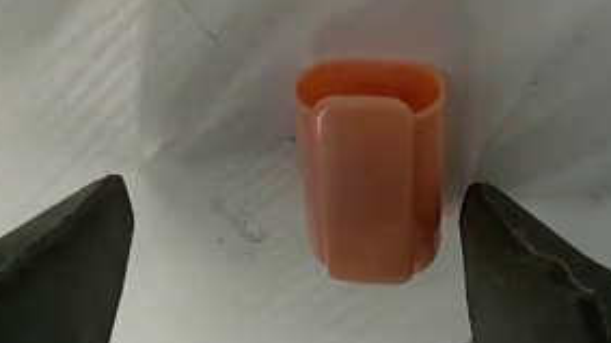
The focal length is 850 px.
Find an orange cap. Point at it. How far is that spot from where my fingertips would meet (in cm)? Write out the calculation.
Where the fingertips would meet: at (295, 206), depth ≈ 14.9 cm
Orange cap: at (370, 115), depth ≈ 12.8 cm
Ahead = object depth - fingertip depth = 12.8 - 14.9 = -2.1 cm
Right of the fingertips ≈ 1.2 cm
Down from the fingertips ≈ -1.6 cm
Distance = √(ahead² + right² + down²) = √((-2.1)² + 1.2² + (-1.6)²) = 2.9 cm
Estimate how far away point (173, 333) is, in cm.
19.3
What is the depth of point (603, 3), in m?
0.125
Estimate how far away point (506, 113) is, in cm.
14.1
